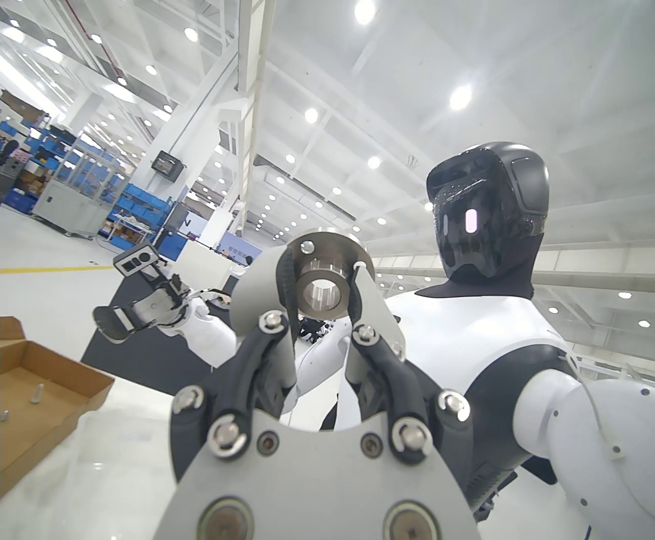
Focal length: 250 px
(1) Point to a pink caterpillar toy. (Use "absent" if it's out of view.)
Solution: absent
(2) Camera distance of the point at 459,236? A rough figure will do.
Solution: about 41 cm
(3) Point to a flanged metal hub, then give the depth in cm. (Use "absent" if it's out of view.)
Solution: 332,244, 13 cm
